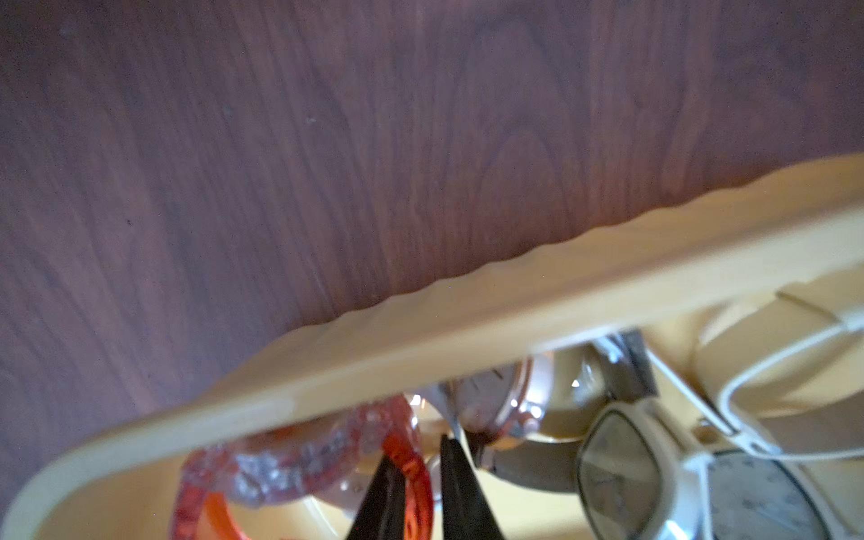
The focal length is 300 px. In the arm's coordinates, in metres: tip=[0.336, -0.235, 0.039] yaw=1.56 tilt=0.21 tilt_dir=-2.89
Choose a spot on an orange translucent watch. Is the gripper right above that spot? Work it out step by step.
Orange translucent watch: pixel (411, 477)
Where the gripper would land: (427, 445)
Offset right in the picture ≈ -0.004 m
Offset up in the picture ≈ 0.003 m
Picture right, in the arm's axes = (cos(yaw), sin(yaw)) = (cos(1.56), sin(1.56)) = (0.011, 1.000)
Picture up, in the arm's axes = (-sin(yaw), cos(yaw)) = (-1.000, 0.011)
Move = offset right × picture right + offset up × picture up = -0.004 × (0.011, 1.000) + 0.003 × (-1.000, 0.011) = (-0.003, -0.004) m
Target = tip + move = (0.336, -0.235) + (-0.003, -0.004) = (0.333, -0.239) m
Distance to move = √((-0.003)² + (-0.004)²) = 0.005 m
Lined up (within 0.02 m)? 0.005 < 0.02, so yes
